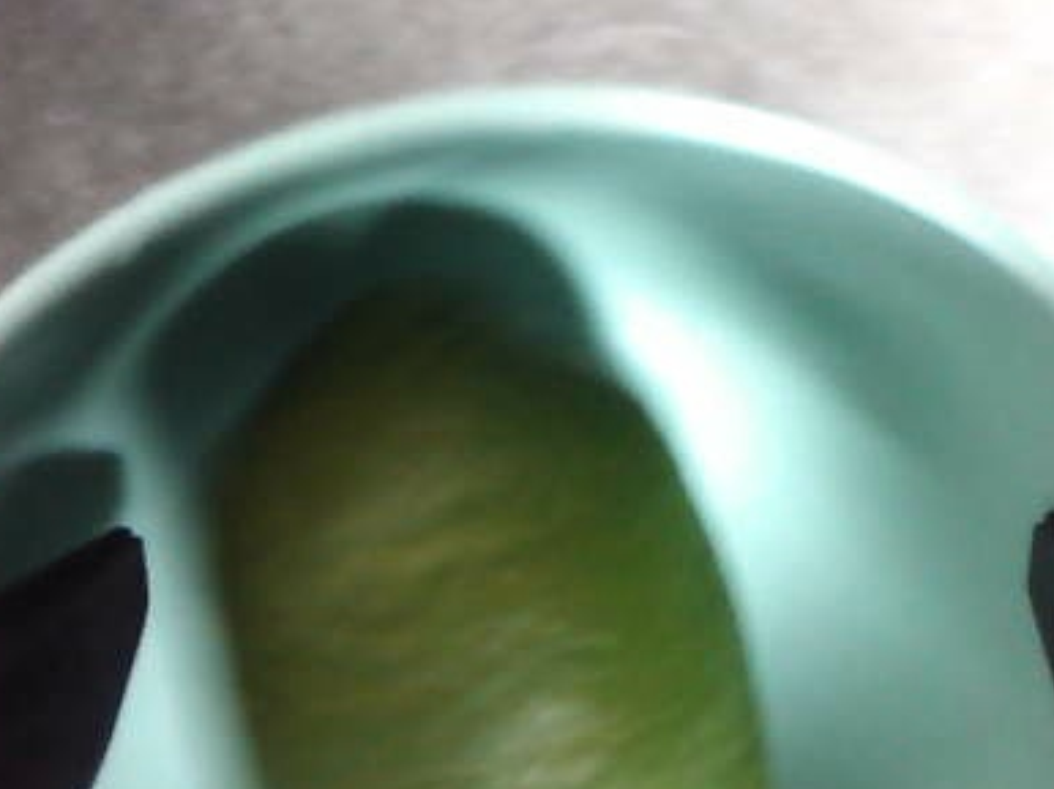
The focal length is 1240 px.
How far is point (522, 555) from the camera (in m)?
0.111
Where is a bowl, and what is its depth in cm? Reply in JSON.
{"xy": [902, 424], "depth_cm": 14.7}
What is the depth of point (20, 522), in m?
0.117
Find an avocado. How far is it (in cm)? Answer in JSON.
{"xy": [495, 670], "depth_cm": 11.0}
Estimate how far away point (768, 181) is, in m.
0.142
